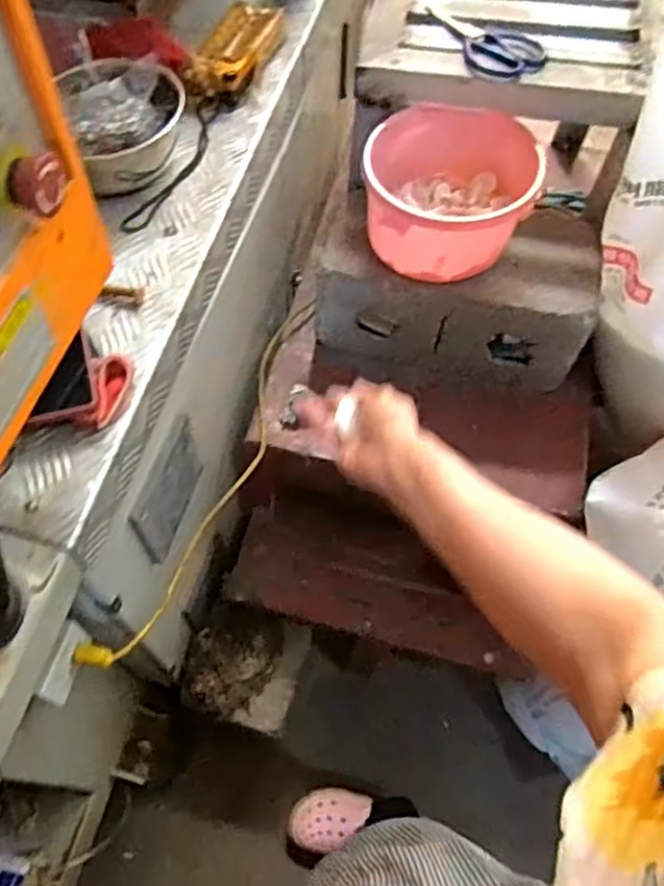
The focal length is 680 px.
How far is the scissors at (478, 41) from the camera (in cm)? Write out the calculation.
Edges: (423, 12), (544, 48)
True span across the line of sight ≈ 16.3 cm
Apparent span = √((544 - 423)² + (48 - 12)²) = 126 px
Depth = focal length × true span / apparent span = 680 × 16.3 / 126 = 88.0 cm
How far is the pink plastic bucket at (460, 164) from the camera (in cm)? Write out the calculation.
Edges: (361, 176), (544, 176)
True span across the line of sight ≈ 24.5 cm
Apparent span = 544 - 361 = 183 px
Depth = focal length × true span / apparent span = 680 × 24.5 / 183 = 91.0 cm
